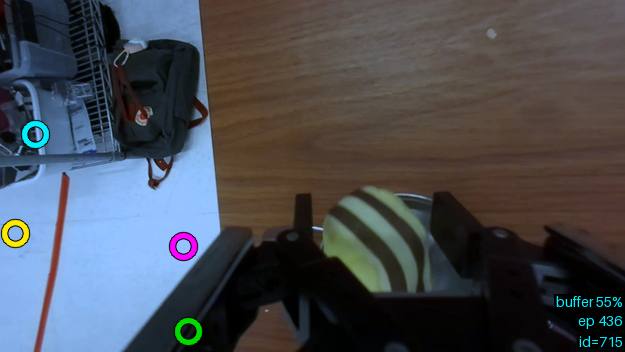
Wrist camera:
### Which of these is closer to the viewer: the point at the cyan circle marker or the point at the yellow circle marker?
The point at the cyan circle marker is in front.

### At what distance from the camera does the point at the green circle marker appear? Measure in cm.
It's roughly 7.8 cm from the lens.

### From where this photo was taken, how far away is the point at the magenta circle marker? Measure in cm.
The depth is 120.5 cm.

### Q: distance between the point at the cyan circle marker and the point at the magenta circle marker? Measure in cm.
roughly 53.5 cm

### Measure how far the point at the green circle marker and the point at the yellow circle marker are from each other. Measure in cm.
About 181.6 cm.

